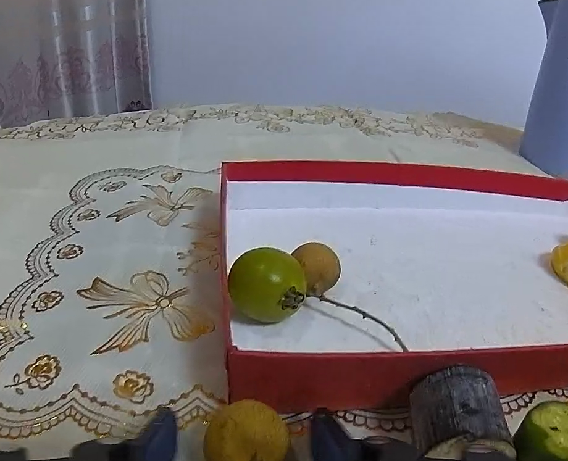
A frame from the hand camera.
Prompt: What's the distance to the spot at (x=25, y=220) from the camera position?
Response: 12.0 inches

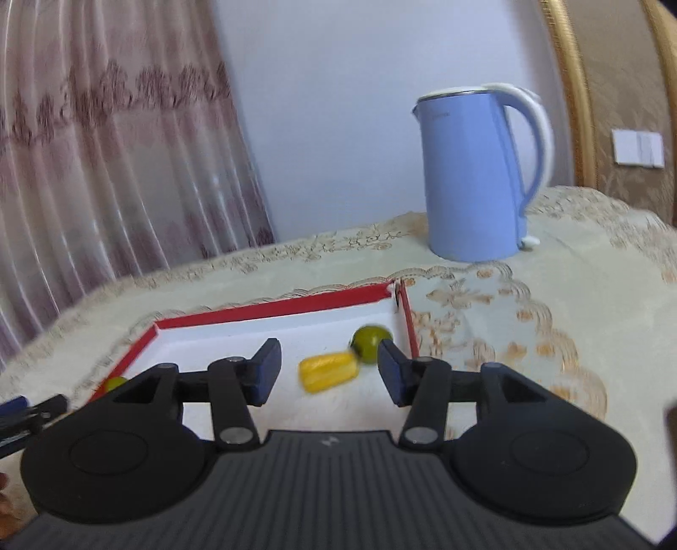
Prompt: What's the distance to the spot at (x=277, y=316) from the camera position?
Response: 13.7 inches

